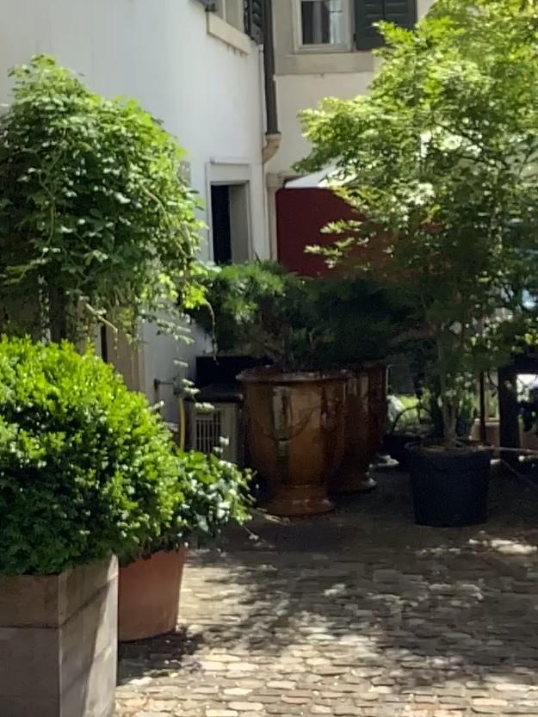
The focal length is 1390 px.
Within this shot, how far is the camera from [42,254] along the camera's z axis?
4753 millimetres

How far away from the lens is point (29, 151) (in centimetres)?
477

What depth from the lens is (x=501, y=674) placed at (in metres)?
4.68

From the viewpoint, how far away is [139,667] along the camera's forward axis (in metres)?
4.74

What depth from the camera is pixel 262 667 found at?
4752 millimetres

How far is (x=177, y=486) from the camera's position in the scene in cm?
388

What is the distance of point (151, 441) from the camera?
3.93 m
